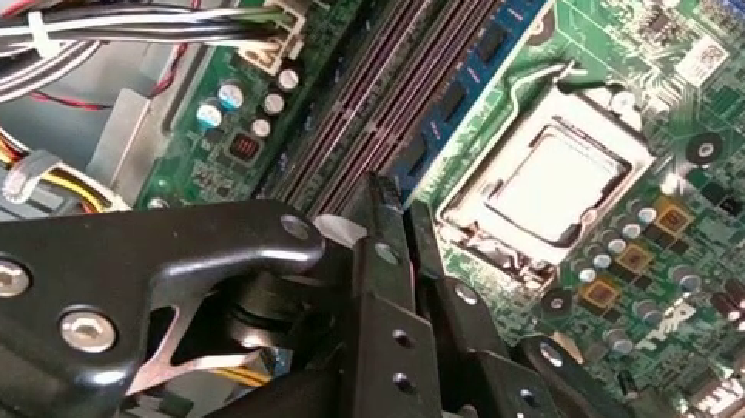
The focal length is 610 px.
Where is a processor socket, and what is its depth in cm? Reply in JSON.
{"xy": [562, 165], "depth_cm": 20.2}
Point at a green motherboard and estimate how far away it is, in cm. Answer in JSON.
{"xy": [730, 207], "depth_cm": 20.5}
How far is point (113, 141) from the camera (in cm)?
21.0
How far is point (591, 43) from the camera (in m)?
0.19
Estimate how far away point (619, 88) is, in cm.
19.2
